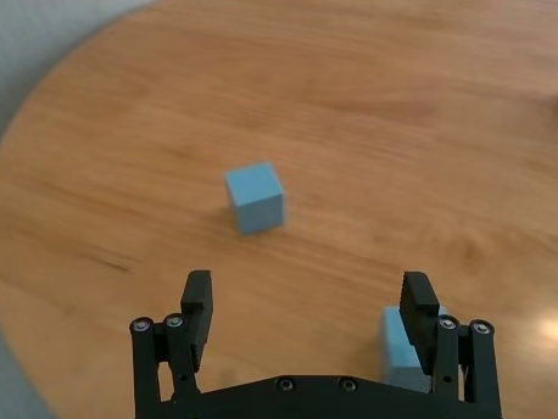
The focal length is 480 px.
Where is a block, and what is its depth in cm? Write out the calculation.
Pixel: (254, 186)
Opposite edges: (248, 166), (266, 229)
Size in pixels = √((266 − 248)² + (229 − 166)²) = 66 px
Physical size ≈ 4.2 cm
Distance from the camera = focal length × physical size / size in pixels = 480 × 4.2 / 66 = 30.5 cm
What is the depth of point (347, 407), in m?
0.103
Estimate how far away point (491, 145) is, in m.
0.356
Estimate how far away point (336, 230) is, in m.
0.306
